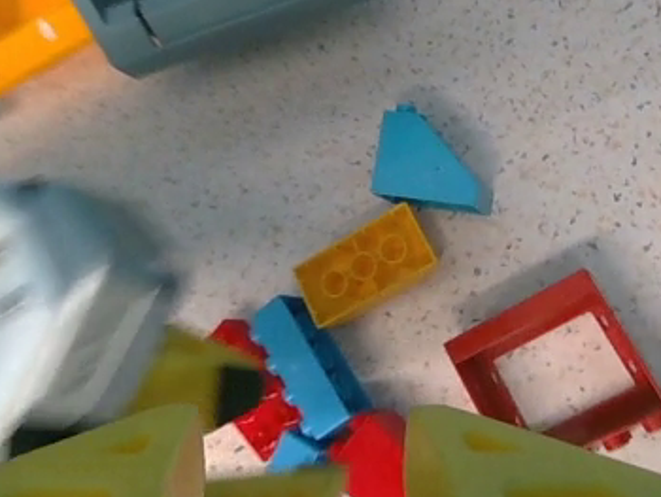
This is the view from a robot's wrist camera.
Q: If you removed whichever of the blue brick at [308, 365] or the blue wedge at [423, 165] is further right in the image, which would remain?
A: the blue brick
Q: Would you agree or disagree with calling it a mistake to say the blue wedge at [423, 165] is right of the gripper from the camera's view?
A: disagree
